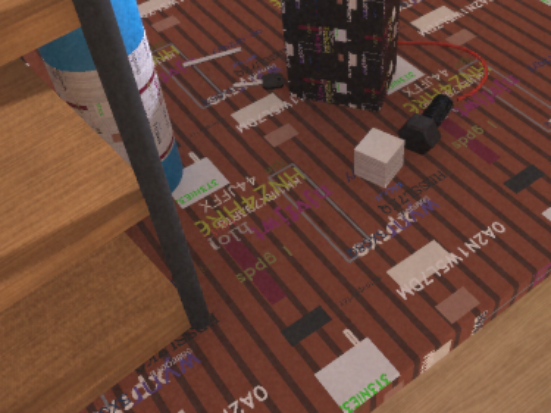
Estimate the camera's range to the block at column 378, row 157. Its depth is about 55 centimetres.
Check: point column 128, row 0 nearer than 66 centimetres to camera? True or false? true
Say whether the bolt at column 426, row 125 is located less than 40 centimetres from the camera that shot this. True or false? false
Say which is nearer to the lens: point column 165, row 388 or point column 91, row 230. Point column 91, row 230 is closest.
closer one? point column 125, row 227 / point column 85, row 103 Closer: point column 125, row 227
Guess how far point column 66, row 94 is from the lens. It's 49 centimetres away.
